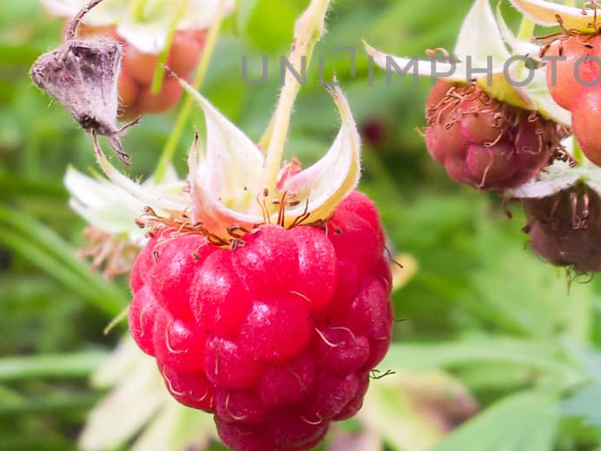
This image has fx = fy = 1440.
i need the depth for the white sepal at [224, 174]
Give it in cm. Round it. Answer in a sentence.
The distance between the lens and the white sepal at [224, 174] is 9 cm.

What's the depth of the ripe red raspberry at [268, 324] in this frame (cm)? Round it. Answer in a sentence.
The ripe red raspberry at [268, 324] is at a depth of 9 cm.

